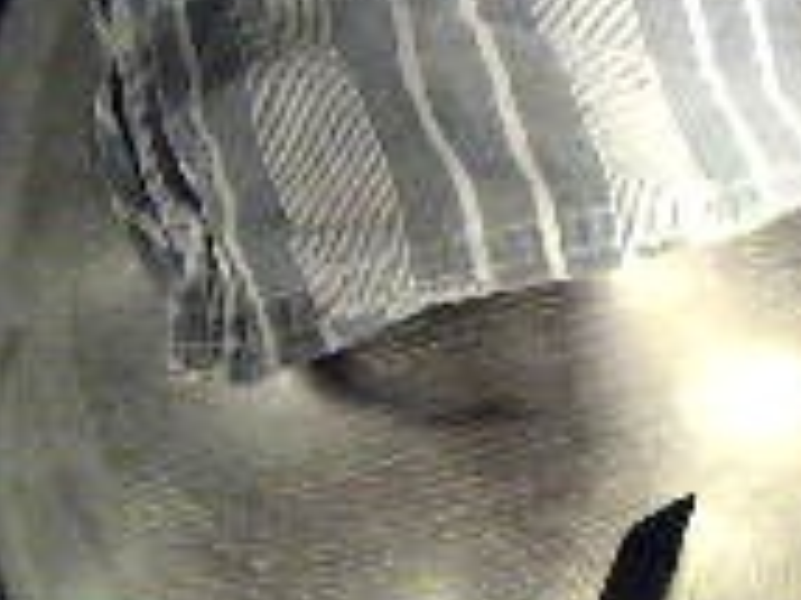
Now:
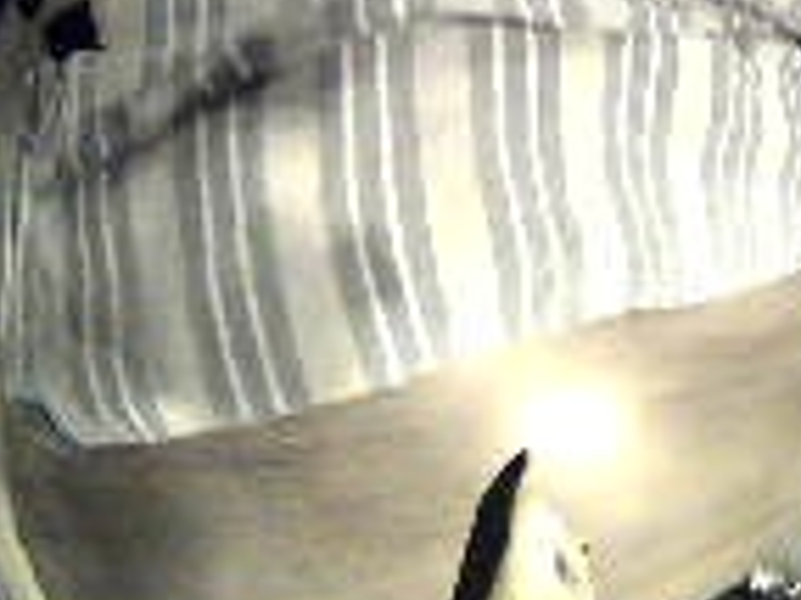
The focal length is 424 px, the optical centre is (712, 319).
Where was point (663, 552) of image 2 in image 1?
out of view
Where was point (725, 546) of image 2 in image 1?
out of view
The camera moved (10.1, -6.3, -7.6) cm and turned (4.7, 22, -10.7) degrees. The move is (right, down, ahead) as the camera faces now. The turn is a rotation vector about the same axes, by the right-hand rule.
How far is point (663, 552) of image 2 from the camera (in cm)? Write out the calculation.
Same point in image 1: out of view, so can't triangulate
Depth by eye: about 29.6 cm
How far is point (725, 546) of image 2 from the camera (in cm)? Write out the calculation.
Same point in image 1: out of view, so can't triangulate
Depth by eye: about 34.8 cm
